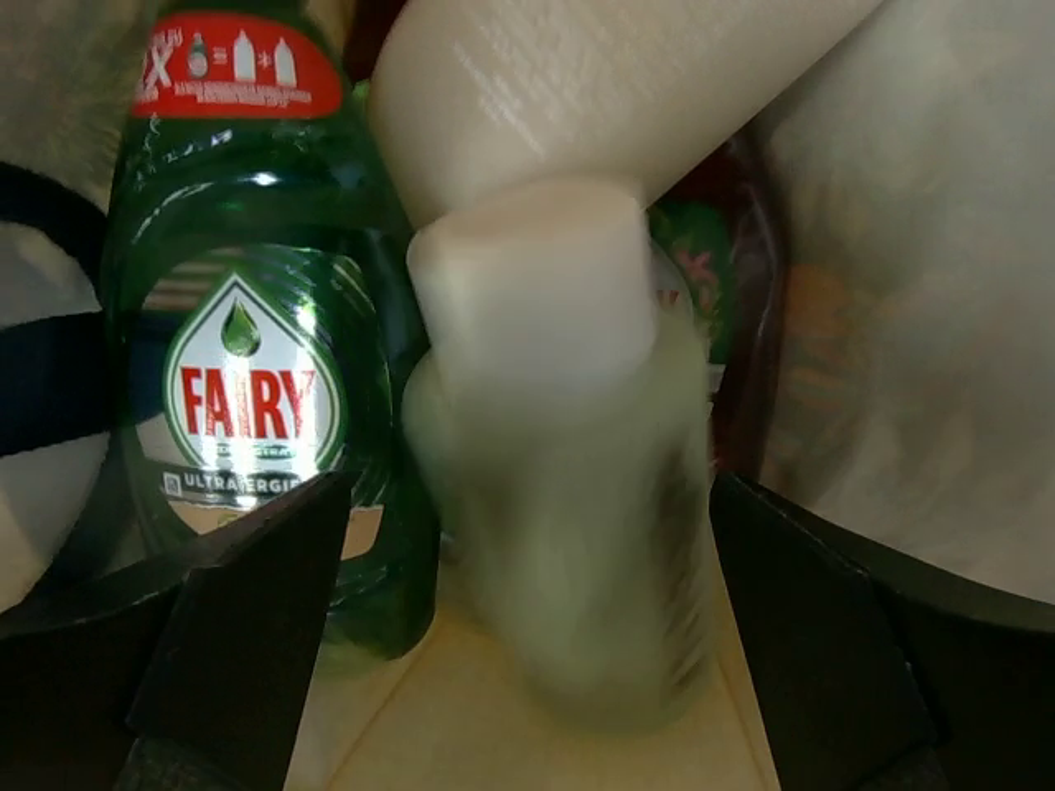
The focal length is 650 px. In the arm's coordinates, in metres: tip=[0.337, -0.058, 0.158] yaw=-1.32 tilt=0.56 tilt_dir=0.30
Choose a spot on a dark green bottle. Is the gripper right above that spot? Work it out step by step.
Dark green bottle: at (269, 341)
Spot straight below the gripper: (526, 486)
Error right in the picture ≈ -0.061 m
Error up in the picture ≈ 0.033 m
Picture right, in the arm's axes = (cos(yaw), sin(yaw)) = (cos(-1.32), sin(-1.32)) = (0.248, -0.969)
Picture up, in the arm's axes = (-sin(yaw), cos(yaw)) = (0.969, 0.248)
Move = error right × picture right + error up × picture up = -0.061 × (0.248, -0.969) + 0.033 × (0.969, 0.248) = (0.017, 0.067) m
New position = tip + move = (0.337, -0.058) + (0.017, 0.067) = (0.354, 0.009) m
Distance to move = √(0.017² + 0.067²) = 0.069 m
Lined up (within 0.02 m)? 0.069 ≥ 0.02, so no
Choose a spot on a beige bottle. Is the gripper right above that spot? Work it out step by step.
Beige bottle: at (554, 416)
Spot straight below the gripper: (526, 486)
Error right in the picture ≈ 0.007 m
Error up in the picture ≈ 0.018 m
Picture right, in the arm's axes = (cos(yaw), sin(yaw)) = (cos(-1.32), sin(-1.32)) = (0.248, -0.969)
Picture up, in the arm's axes = (-sin(yaw), cos(yaw)) = (0.969, 0.248)
Move = error right × picture right + error up × picture up = 0.007 × (0.248, -0.969) + 0.018 × (0.969, 0.248) = (0.019, -0.002) m
New position = tip + move = (0.337, -0.058) + (0.019, -0.002) = (0.356, -0.060) m
Distance to move = √(0.019² + (-0.002)²) = 0.019 m
Lined up (within 0.02 m)? 0.019 < 0.02, so yes
